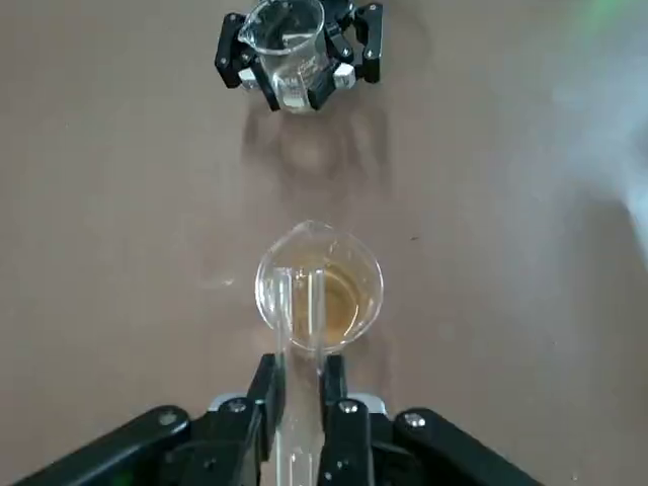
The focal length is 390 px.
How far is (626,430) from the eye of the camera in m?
0.314

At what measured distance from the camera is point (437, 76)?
1.400 ft

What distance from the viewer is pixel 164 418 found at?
0.103 metres

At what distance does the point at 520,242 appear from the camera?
36.5 centimetres

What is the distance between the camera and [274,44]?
1.040 ft

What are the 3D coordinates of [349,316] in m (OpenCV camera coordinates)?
(0.018, 0.052, 0.301)

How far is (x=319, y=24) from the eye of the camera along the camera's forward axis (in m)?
0.310

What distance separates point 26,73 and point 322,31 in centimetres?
31.1

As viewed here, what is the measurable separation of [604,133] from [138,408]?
0.518 meters

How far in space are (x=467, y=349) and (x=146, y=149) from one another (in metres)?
0.345

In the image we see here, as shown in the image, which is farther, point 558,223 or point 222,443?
point 558,223

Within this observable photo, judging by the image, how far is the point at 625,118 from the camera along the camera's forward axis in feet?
1.387

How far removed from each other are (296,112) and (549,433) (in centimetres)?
36.4

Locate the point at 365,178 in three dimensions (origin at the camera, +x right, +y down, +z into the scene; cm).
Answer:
(3.8, -6.7, 37.8)

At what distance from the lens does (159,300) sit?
32.6 centimetres

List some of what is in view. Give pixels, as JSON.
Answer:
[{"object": "clear glass test tube", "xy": [301, 334]}]

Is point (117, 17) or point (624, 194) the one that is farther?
point (117, 17)

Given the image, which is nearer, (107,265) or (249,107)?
(107,265)
